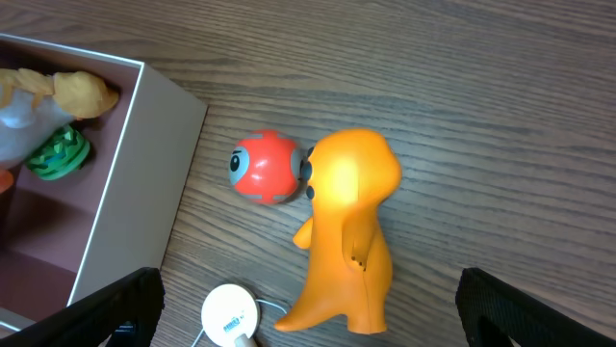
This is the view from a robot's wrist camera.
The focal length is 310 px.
**Sorting the image centre and the green ribbed toy by x descending, which comes first, the centre or the object?**
the centre

**If a hook dragged the green ribbed toy horizontally until it reached the nearer side edge of the picture, would it move left or right?**
left

